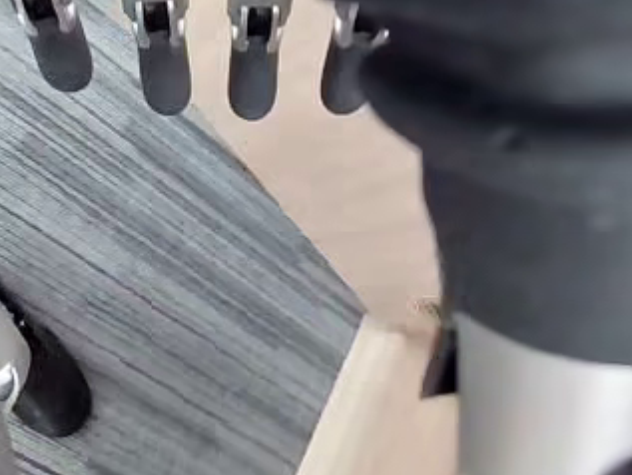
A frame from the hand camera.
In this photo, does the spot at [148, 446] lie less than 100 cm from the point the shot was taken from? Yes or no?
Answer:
Yes
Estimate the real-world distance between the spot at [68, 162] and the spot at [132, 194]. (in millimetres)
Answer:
71 mm or so.
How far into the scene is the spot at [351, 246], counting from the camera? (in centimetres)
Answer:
62.2 cm.
